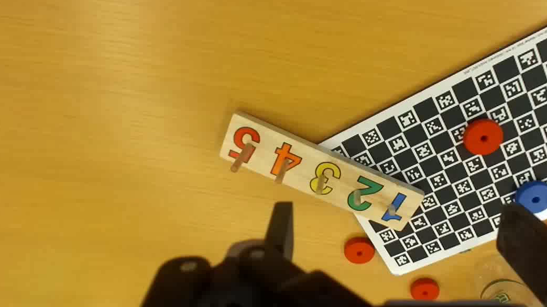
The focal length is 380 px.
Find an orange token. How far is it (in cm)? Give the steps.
Pixel: (482, 135)
Opposite edges: (462, 136), (503, 136)
Size in pixels = 503 − 462 = 41 px
Real size ≈ 3.9 cm
Depth = focal length × real size / size in pixels = 380 × 3.9 / 41 = 36.1 cm
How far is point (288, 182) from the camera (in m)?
0.410
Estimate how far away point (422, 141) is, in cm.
39.3
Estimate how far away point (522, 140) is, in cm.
38.8
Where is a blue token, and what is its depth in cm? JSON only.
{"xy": [534, 193], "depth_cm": 40.2}
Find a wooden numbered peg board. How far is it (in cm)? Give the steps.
Pixel: (347, 177)
Opposite edges: (226, 133), (413, 212)
Size in pixels = √((413 − 226)² + (212 − 133)²) = 203 px
Real size ≈ 21.4 cm
Depth = focal length × real size / size in pixels = 380 × 21.4 / 203 = 40.1 cm
